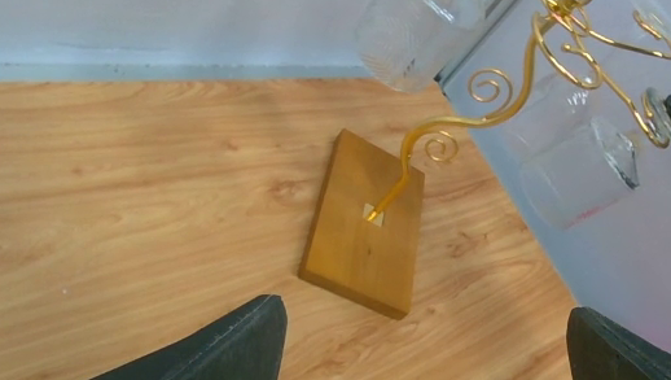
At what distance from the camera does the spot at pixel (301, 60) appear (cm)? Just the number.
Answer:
75.5
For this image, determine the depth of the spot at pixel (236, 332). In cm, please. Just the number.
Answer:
11.7
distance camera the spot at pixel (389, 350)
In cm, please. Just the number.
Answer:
55.2
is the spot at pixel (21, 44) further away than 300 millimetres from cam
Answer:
Yes
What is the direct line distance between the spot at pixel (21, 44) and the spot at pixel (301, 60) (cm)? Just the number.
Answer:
30.9
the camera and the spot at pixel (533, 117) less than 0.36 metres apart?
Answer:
No
